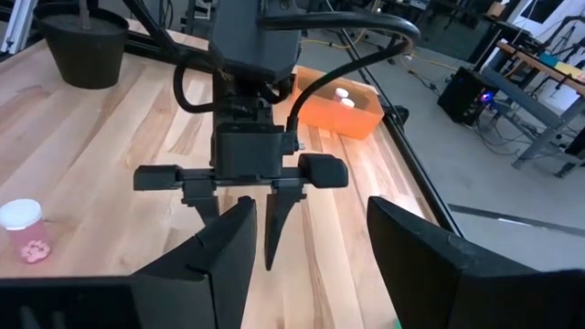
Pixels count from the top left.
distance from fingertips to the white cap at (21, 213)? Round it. Roughly 10 inches.
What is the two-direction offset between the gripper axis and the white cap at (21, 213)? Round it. 9 inches to the left and 3 inches down.
